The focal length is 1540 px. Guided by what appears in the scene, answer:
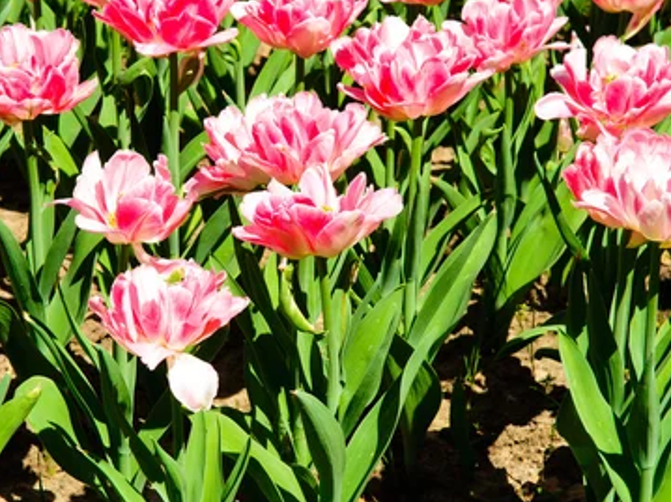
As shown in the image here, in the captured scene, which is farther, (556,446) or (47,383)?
(556,446)

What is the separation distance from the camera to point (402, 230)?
258cm

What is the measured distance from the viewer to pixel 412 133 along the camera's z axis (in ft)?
8.12

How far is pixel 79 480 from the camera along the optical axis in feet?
8.21

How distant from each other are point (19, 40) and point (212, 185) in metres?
0.50

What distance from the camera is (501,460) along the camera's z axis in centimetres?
285

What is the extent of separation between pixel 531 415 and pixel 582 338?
488 millimetres

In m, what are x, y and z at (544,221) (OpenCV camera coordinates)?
(0.40, -0.06, 2.94)

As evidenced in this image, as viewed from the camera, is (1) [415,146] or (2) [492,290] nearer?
(1) [415,146]

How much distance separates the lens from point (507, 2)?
9.17 feet

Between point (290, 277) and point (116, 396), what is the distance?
0.38m

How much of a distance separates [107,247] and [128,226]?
0.72 m

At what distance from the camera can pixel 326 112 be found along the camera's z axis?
7.03ft

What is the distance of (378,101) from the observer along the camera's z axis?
7.78ft

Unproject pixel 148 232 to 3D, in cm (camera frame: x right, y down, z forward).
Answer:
(-25, -3, 208)

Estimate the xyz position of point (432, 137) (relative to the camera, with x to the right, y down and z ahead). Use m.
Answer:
(0.20, -0.23, 3.10)

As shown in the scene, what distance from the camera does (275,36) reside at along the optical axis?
2673 mm

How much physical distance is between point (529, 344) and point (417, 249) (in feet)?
2.18

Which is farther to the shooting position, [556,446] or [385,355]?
[556,446]

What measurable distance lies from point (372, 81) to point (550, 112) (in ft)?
1.01

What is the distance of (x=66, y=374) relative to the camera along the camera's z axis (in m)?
2.27
